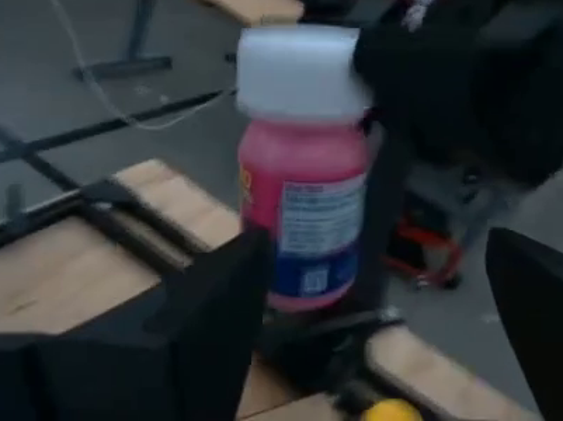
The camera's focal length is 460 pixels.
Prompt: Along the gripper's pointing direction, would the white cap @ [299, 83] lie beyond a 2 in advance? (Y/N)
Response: N

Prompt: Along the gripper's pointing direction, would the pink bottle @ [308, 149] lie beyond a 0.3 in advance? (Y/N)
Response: Y

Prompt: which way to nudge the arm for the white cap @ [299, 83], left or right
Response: left

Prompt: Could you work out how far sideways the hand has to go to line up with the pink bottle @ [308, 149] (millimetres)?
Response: left: 20

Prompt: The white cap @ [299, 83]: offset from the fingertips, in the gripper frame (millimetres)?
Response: left: 22, up: 37, forward: 21

